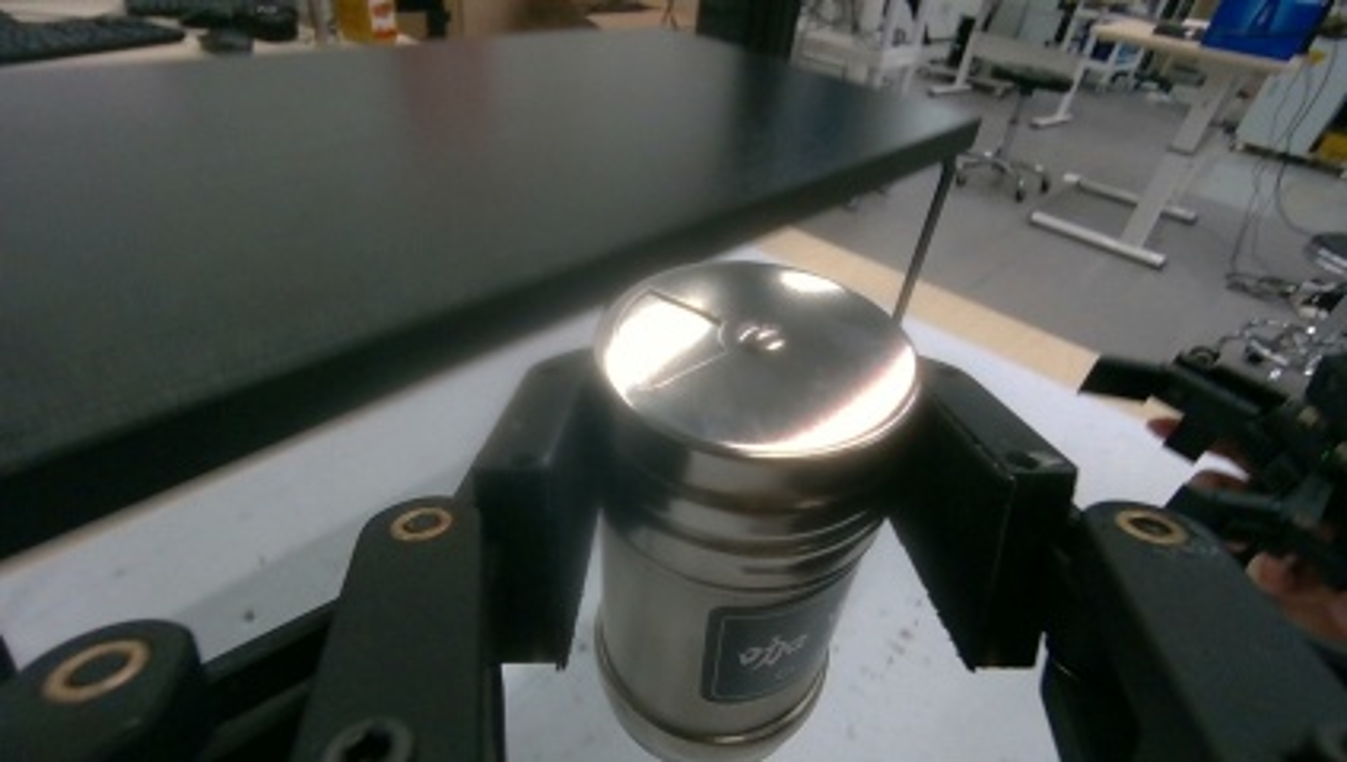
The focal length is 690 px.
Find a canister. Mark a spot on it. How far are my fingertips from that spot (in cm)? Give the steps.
Where the fingertips would meet: at (737, 421), depth ≈ 11.2 cm
Canister: at (748, 509), depth ≈ 6.7 cm
Ahead = object depth − fingertip depth = 6.7 − 11.2 = -4.5 cm
Right of the fingertips ≈ -0.3 cm
Down from the fingertips ≈ 0.6 cm
Straight-line distance = √(ahead² + right² + down²) = √((-4.5)² + (-0.3)² + 0.6²) = 4.5 cm
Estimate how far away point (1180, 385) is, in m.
0.360
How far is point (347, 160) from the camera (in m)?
0.186
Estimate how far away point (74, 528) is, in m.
0.096
